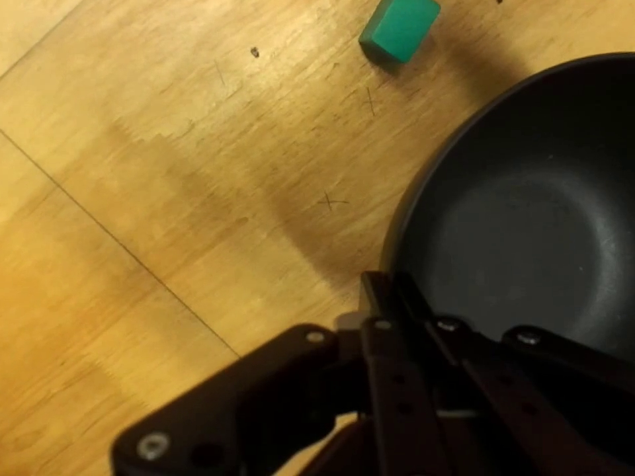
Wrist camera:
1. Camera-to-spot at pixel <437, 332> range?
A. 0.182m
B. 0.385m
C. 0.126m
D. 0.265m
C. 0.126m
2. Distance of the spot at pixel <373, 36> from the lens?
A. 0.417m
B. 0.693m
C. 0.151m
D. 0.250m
D. 0.250m
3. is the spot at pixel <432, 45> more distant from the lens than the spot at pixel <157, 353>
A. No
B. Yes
A. No
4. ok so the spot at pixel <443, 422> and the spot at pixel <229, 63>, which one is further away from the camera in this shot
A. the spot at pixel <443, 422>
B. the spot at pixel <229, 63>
B. the spot at pixel <229, 63>
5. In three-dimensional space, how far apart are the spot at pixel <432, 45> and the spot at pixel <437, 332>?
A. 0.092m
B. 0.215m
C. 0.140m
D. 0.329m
B. 0.215m
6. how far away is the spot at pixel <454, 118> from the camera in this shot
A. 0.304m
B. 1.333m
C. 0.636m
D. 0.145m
A. 0.304m
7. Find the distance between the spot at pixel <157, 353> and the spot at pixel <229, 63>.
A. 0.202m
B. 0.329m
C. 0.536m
A. 0.202m
